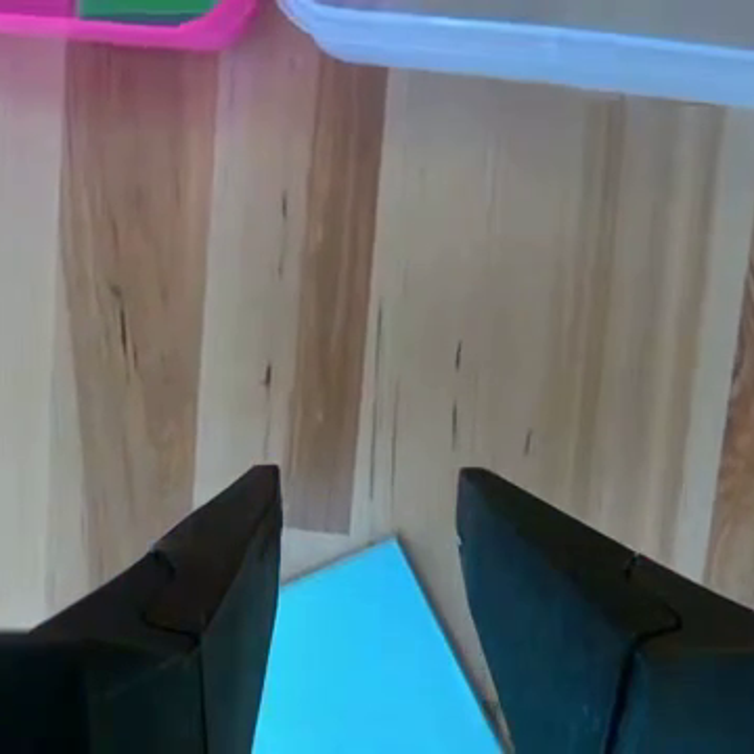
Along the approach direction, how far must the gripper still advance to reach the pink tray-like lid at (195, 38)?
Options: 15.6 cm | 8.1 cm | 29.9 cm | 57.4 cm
8.1 cm
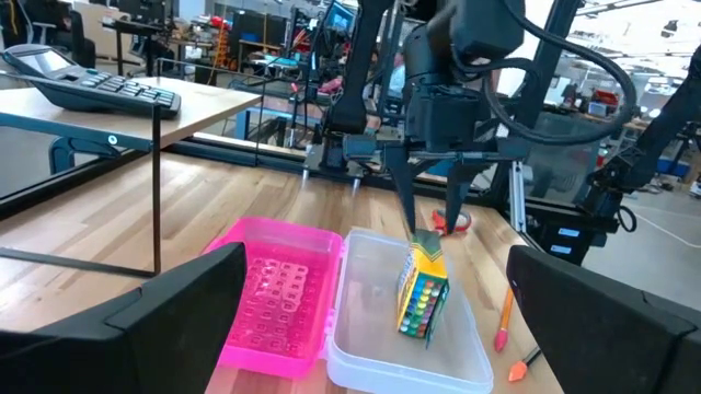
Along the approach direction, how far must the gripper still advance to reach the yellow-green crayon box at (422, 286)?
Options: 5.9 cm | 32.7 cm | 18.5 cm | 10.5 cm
18.5 cm
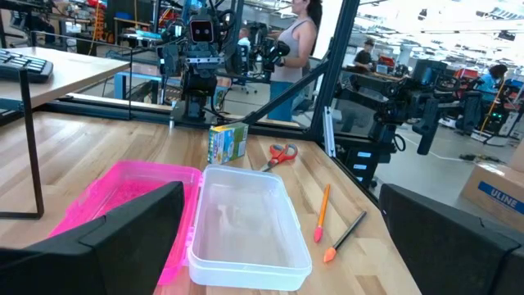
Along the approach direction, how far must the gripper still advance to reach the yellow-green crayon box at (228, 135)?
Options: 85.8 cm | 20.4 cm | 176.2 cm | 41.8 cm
41.8 cm
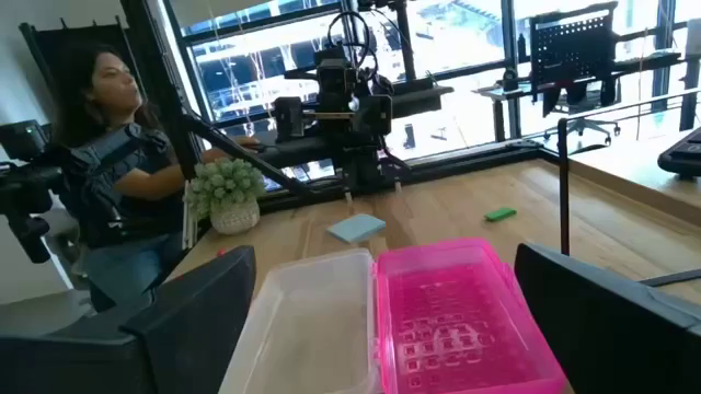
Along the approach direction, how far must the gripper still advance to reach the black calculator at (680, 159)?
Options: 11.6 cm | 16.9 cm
11.6 cm
